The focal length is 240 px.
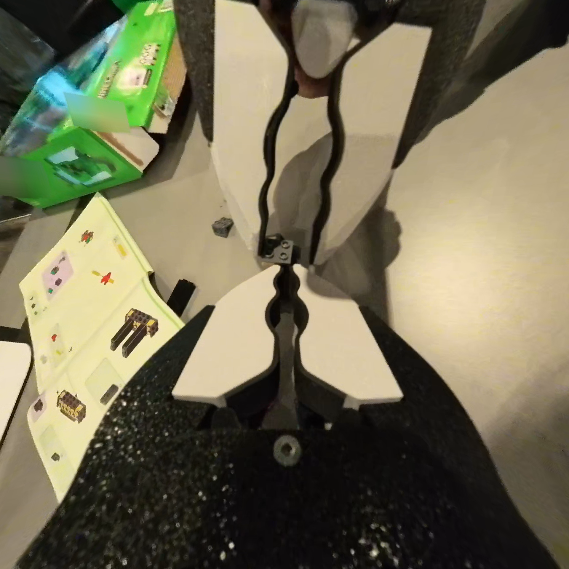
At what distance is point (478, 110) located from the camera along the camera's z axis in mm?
170

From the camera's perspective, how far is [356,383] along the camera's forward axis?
6.7 cm

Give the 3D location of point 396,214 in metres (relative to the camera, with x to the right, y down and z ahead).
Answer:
(0.080, -0.050, 0.169)

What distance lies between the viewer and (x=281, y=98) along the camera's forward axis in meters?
0.088

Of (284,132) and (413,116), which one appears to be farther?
(284,132)

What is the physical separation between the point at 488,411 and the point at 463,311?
5.1cm

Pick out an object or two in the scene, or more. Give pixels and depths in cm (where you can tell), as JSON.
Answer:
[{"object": "long black brick", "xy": [181, 295], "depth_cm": 21.4}, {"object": "open instruction booklet", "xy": [92, 323], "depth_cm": 25.6}, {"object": "loose grey brick", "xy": [222, 227], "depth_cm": 21.8}, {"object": "small grey studded plate", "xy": [284, 250], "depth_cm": 13.1}, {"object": "green set box", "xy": [92, 123]}]

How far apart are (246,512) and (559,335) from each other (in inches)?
6.33

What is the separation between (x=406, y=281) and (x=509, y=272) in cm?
5.1

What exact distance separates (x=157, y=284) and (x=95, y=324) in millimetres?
86

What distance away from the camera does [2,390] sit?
27.8cm

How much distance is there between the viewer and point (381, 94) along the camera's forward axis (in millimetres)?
84

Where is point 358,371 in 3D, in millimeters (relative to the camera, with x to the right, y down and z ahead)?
(22, 26, 71)

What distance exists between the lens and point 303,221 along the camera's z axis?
19.8 centimetres

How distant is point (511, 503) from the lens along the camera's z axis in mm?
46

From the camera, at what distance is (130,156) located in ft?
0.957

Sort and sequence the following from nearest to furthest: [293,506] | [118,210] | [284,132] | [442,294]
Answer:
[293,506] → [442,294] → [284,132] → [118,210]

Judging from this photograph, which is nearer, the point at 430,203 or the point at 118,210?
the point at 430,203
